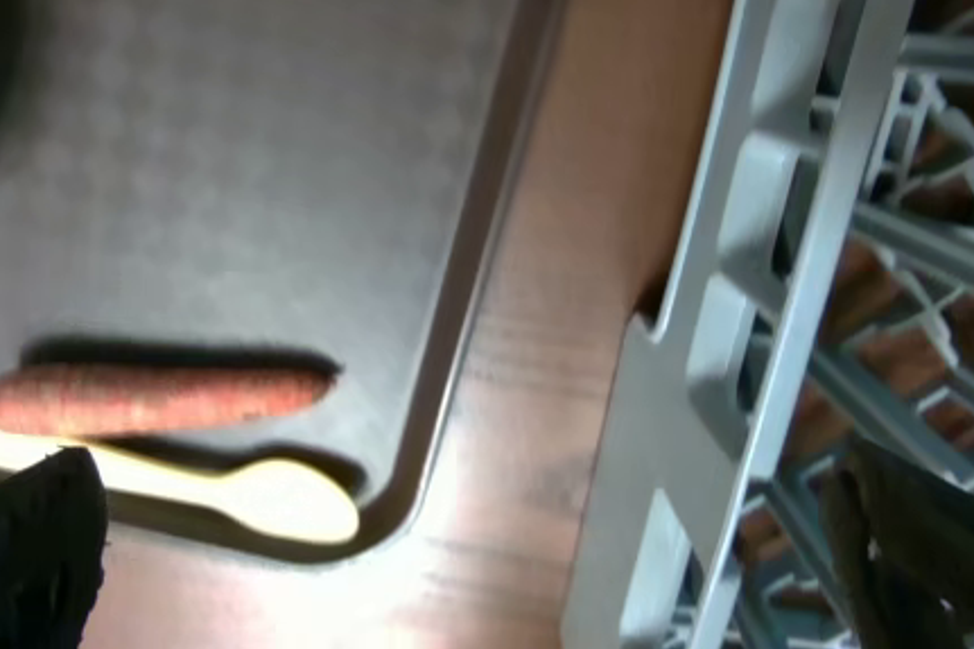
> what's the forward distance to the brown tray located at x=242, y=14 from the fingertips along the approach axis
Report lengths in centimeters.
18.3 cm
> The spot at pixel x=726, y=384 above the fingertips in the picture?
yes
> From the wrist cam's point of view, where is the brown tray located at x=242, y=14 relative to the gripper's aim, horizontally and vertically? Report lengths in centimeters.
left 7.1 cm, up 3.8 cm
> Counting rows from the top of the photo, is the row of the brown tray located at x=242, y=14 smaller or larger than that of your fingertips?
smaller
